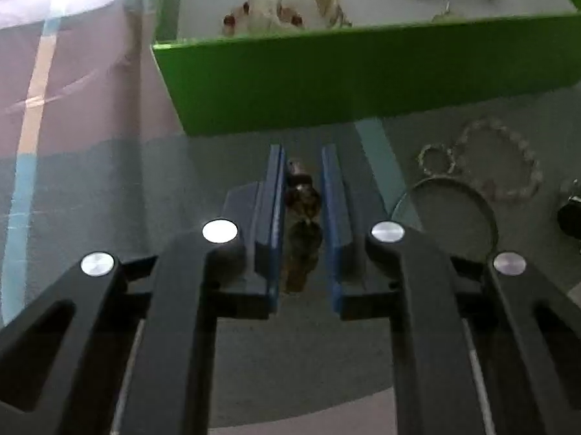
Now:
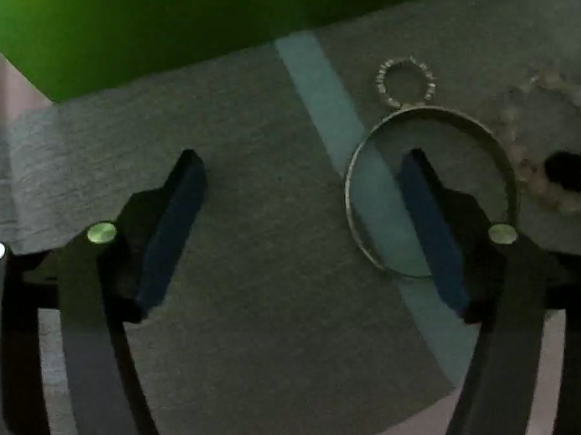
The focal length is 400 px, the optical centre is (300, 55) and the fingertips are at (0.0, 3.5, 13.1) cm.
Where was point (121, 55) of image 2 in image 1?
[244, 115]
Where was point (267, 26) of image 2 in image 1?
[350, 112]
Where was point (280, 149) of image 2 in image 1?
[352, 191]
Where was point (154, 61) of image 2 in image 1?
[266, 122]
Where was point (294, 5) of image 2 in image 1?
[369, 101]
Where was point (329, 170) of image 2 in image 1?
[381, 208]
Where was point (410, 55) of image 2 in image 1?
[442, 143]
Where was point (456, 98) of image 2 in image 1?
[468, 174]
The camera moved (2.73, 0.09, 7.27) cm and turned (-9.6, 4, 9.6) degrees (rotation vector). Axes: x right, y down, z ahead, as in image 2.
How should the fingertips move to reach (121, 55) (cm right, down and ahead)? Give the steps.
Match in image 1: (244, 115)
Lens distortion: too large to triangulate
Depth by eye: about 12.9 cm
Right of the camera: about -6.2 cm
Down from the camera: about 0.0 cm
From the fingertips = (right, down, depth) - fingertips = (-6.2, 0.0, 12.9) - (0.0, 3.5, 13.1) = (-6.2, -3.5, -0.2) cm
Between the fingers? no
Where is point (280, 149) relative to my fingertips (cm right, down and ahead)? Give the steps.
Match in image 1: (352, 191)
Lens distortion: small
With the camera's turn undone = (352, 191) rotated by (9.6, -4, -9.6) degrees = (338, 111)
Shift in x = 338 - 280 = 58 px
Pixels from centre = 338 - 300 = 38 px
Depth = (focal length * move right - pixels from centre * move ahead) / shift = (400 * 2.73 - 38 * 7.27) / 58 = (1092 - 276.26) / 58 = 815.74 / 58 = 14.1 cm
Right of the camera = (x - centre x) * depth / focal length = (280 - 300) * 14.1 / 400 = -0.7 cm
Down from the camera = (y - centre y) * depth / focal length = (149 - 55) * 14.1 / 400 = 3.3 cm
From the fingertips = (right, down, depth) - fingertips = (-0.7, 3.3, 14.1) - (0.0, 3.5, 13.1) = (-0.7, -0.2, 1.0) cm
Between the fingers? maybe
